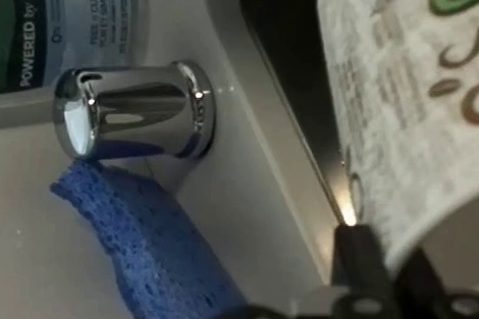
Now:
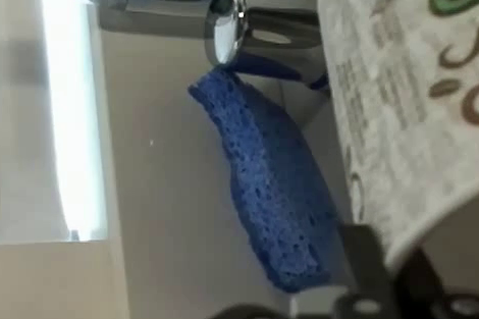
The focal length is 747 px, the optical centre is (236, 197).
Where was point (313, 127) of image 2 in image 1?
[186, 192]
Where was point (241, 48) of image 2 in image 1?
[97, 137]
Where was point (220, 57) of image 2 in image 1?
[78, 147]
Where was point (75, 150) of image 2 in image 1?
out of view
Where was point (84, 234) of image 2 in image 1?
out of view
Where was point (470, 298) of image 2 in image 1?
on the gripper
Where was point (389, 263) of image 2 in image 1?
on the gripper
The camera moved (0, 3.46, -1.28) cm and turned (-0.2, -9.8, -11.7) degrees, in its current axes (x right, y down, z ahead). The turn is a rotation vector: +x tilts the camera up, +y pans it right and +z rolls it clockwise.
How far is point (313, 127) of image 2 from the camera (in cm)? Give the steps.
Match in image 1: (186, 192)
Lens distortion: small
With the camera's turn undone = (186, 192) rotated by (0.2, 9.8, 11.7) degrees = (316, 192)
Shift in y = 192 - 127 = 65 px
Pixels from centre = 192 - 197 = -5 px
Depth = (focal length × move down - pixels from centre × move ahead) / shift = (747 × 3.46 - (-5) × (-1.28)) / 65 = (2584.62 - 6.4) / 65 = 2578.22 / 65 = 39.7 cm
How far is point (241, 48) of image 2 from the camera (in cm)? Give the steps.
Match in image 1: (97, 137)
Lens distortion: small
With the camera's turn undone = (97, 137) rotated by (0.2, 9.8, 11.7) degrees = (240, 122)
Shift in y = 122 - 48 = 74 px
Pixels from centre = 122 - 197 = -75 px
Depth = (focal length × move down - pixels from centre × move ahead) / shift = (747 × 3.46 - (-75) × (-1.28)) / 74 = (2584.62 - 96) / 74 = 2488.62 / 74 = 33.6 cm
